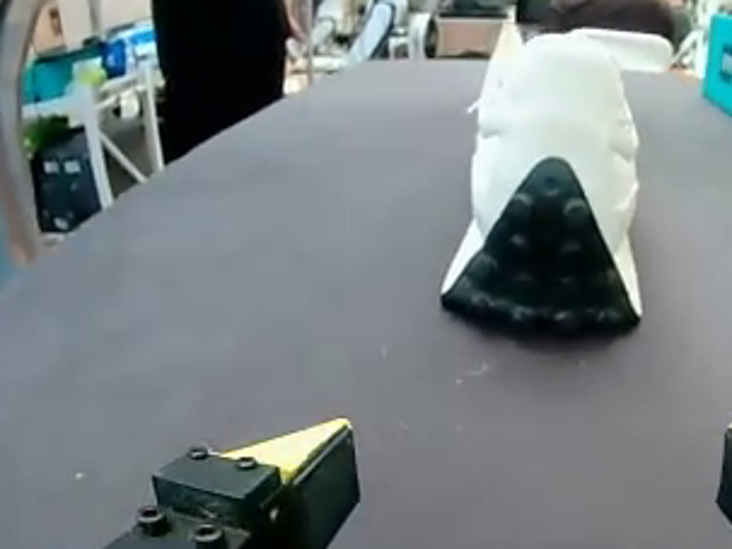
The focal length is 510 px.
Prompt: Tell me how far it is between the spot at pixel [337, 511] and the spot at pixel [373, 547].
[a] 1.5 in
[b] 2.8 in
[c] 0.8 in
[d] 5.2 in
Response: a

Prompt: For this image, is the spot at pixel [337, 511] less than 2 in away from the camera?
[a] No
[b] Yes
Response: a

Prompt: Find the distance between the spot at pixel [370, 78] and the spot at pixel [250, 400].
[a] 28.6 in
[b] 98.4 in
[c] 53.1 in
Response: a

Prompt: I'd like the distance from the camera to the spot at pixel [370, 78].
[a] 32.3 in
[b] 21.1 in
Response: a

